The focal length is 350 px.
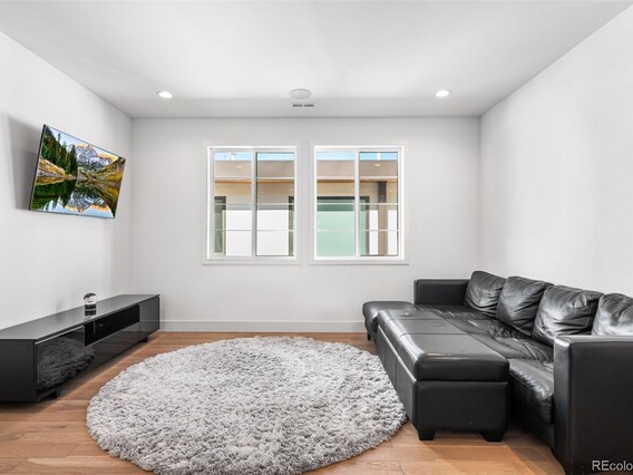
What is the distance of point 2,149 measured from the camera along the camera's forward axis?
268 centimetres

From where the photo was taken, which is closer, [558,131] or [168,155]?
[558,131]

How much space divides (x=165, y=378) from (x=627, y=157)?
155 inches

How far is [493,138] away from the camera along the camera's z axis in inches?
172

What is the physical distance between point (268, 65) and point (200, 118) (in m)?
1.84

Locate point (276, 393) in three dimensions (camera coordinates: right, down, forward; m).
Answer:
(-0.31, 1.21, 2.68)

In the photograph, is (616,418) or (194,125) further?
(194,125)

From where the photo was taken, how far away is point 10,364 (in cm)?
241

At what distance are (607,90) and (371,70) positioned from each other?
186 cm

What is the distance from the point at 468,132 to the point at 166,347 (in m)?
4.68

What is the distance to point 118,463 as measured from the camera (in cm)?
191

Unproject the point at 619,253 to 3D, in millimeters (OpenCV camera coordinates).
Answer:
(2153, 116, 2530)

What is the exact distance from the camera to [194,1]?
2342 mm

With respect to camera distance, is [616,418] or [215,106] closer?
[616,418]

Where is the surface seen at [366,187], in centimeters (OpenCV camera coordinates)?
(69, -69, 487)

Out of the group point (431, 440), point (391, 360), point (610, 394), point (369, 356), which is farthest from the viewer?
point (369, 356)

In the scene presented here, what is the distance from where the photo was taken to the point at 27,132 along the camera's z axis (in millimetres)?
2912

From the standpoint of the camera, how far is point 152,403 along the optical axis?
2526 millimetres

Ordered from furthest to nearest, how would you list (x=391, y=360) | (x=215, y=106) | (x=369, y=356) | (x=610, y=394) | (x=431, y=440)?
(x=215, y=106) > (x=369, y=356) > (x=391, y=360) > (x=431, y=440) > (x=610, y=394)

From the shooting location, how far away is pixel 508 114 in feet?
13.1

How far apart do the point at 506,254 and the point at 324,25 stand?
314 centimetres

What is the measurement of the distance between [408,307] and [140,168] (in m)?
3.89

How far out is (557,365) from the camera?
1861mm
